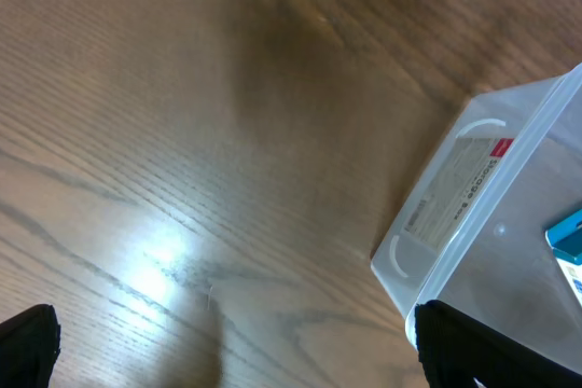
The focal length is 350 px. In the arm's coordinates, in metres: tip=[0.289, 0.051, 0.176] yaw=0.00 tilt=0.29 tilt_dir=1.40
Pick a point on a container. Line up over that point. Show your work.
Container: at (458, 249)
Where the gripper would land: (236, 196)
Offset right in the image ≈ 0.119 m
Offset up in the image ≈ -0.011 m
Image right, in the arm's axes = (cos(yaw), sin(yaw)) = (cos(0.00), sin(0.00)) = (1.000, 0.000)
Image up, in the arm's axes = (-sin(yaw), cos(yaw)) = (0.000, 1.000)
Move = offset right × image right + offset up × image up = 0.119 × (1.000, 0.000) + (-0.011) × (0.000, 1.000) = (0.119, -0.011) m
Goal = tip + move = (0.289, 0.051) + (0.119, -0.011) = (0.408, 0.040) m
Distance to move = √(0.119² + (-0.011)²) = 0.120 m
Lined up to begin with (within 0.02 m)? 0.120 ≥ 0.02, so no
